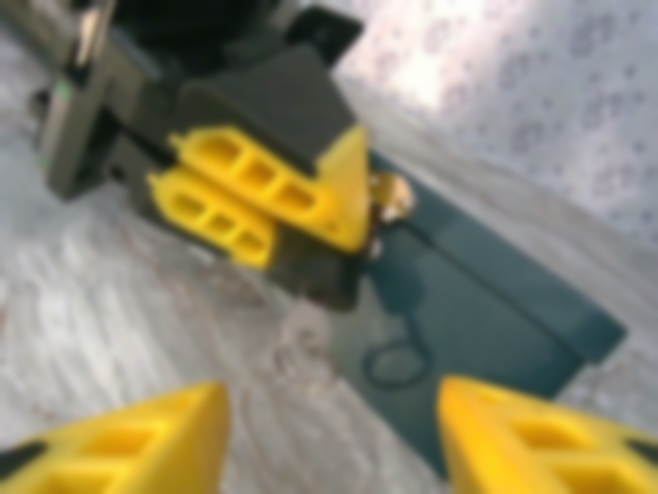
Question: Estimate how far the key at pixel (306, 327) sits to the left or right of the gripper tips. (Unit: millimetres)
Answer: From here, 7 mm to the left.

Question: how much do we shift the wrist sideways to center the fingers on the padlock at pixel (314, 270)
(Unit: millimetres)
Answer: Roughly 5 mm to the left.

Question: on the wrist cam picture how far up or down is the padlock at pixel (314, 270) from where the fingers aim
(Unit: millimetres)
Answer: Shift 25 mm up to line up.

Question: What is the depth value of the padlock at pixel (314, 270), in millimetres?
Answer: I'd estimate 98 mm.

